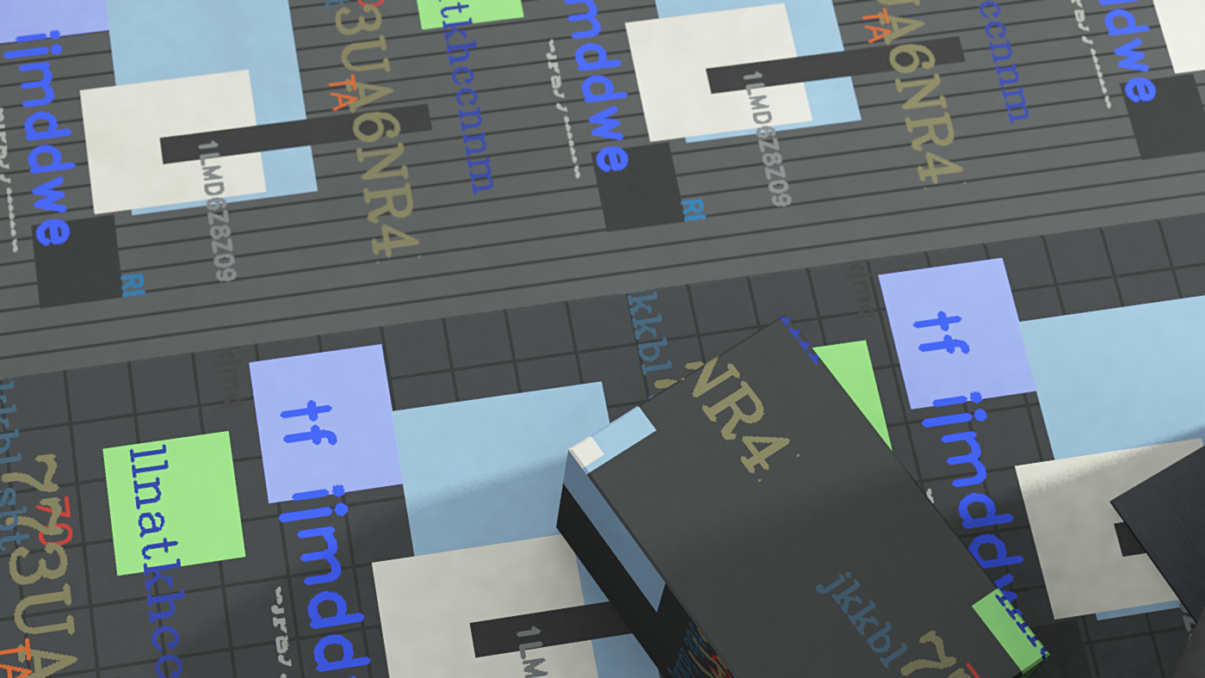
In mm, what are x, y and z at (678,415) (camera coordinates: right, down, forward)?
(22, 22, 743)

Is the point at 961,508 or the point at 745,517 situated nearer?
the point at 745,517

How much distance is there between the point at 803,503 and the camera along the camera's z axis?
2.411 feet

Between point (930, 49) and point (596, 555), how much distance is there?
36.85 inches

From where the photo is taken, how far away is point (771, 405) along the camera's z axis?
74.6 centimetres

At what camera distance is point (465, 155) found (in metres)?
1.598

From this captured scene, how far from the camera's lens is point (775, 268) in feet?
5.188

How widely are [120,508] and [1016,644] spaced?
273 mm

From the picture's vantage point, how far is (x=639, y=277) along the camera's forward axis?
5.160 feet

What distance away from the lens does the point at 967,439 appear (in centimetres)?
82.0

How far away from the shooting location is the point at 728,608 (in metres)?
0.721

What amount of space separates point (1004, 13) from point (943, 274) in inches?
33.72

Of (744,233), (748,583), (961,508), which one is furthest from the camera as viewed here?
(744,233)

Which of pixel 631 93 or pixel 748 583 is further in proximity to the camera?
pixel 631 93

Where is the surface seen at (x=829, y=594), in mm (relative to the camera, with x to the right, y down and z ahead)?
(63, 71, 725)

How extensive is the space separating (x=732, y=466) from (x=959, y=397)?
118mm

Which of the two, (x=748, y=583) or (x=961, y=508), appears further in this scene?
(x=961, y=508)

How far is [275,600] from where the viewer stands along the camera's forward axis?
783 millimetres

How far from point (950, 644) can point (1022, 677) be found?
24 millimetres

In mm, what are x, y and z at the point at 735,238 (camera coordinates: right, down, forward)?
(81, -61, 1588)

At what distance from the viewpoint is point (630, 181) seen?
5.243ft

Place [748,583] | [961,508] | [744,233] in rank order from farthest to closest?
[744,233], [961,508], [748,583]

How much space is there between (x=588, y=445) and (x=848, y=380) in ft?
0.398
